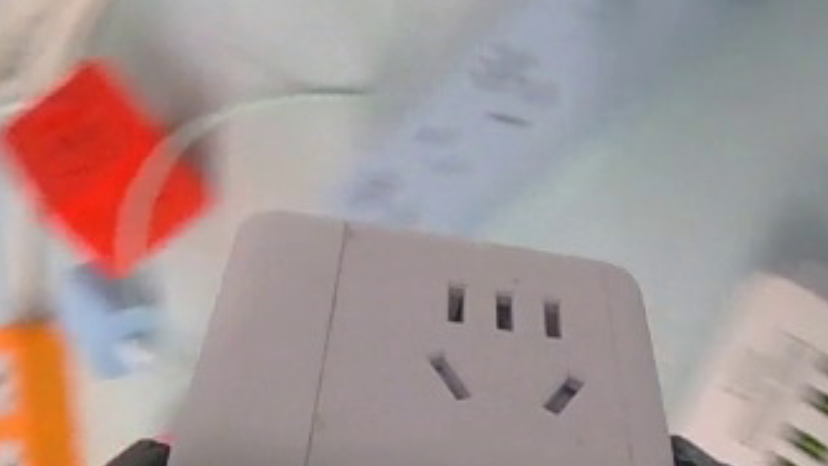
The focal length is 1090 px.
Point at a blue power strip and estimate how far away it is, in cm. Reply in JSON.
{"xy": [621, 8], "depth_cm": 31.4}
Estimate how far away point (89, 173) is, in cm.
44.6
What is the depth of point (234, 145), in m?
0.484
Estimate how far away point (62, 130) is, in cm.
45.6
